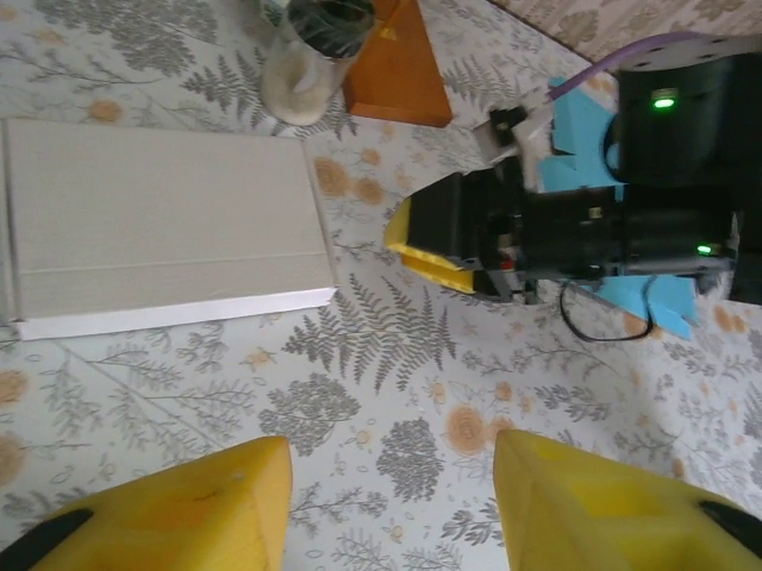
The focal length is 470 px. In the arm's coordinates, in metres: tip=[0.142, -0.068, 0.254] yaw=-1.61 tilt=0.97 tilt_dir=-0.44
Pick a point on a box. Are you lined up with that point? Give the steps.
Box: at (168, 226)
Going straight down, the gripper lands at: (203, 477)
Error right in the image ≈ -0.047 m
Error up in the image ≈ 0.151 m
Image right, in the arm's axes = (cos(yaw), sin(yaw)) = (cos(-1.61), sin(-1.61)) = (-0.039, -0.999)
Image up, in the arm's axes = (-sin(yaw), cos(yaw)) = (0.999, -0.039)
Move = error right · image right + error up · image up = -0.047 · (-0.039, -0.999) + 0.151 · (0.999, -0.039) = (0.153, 0.041) m
Goal = tip + move = (0.142, -0.068) + (0.153, 0.041) = (0.295, -0.027) m
Distance to move = √(0.153² + 0.041²) = 0.158 m
Lined up (within 0.02 m)? 0.158 ≥ 0.02, so no
